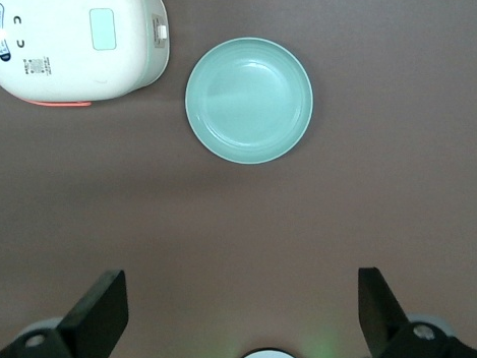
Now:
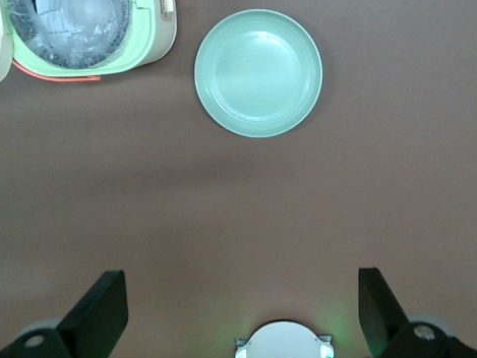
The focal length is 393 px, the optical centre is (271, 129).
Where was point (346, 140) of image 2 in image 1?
[335, 168]
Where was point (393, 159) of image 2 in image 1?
[381, 187]
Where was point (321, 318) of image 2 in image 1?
[307, 347]
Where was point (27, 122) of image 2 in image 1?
[14, 143]
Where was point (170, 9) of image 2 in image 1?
[163, 36]
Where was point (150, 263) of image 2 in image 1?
[134, 290]
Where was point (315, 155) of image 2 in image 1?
[305, 182]
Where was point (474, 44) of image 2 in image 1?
[461, 76]
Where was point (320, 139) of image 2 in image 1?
[310, 166]
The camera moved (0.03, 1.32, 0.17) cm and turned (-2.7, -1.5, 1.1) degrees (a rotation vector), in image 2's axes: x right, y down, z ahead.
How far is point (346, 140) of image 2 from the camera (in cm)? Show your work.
Same point in image 1: (335, 168)
Lens distortion: small
Corrected for the turn = (335, 168) rotated by (2.7, 1.5, -1.1) degrees = (346, 148)
Shift in y = 148 - 140 = 8 px, too small to triangulate
Depth ~ 65.2 cm
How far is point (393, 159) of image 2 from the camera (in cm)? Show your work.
Same point in image 1: (381, 187)
Lens distortion: small
Corrected for the turn = (381, 187) rotated by (2.7, 1.5, -1.1) degrees = (392, 166)
Shift in y = 166 - 159 = 7 px, too small to triangulate
Depth ~ 65.7 cm
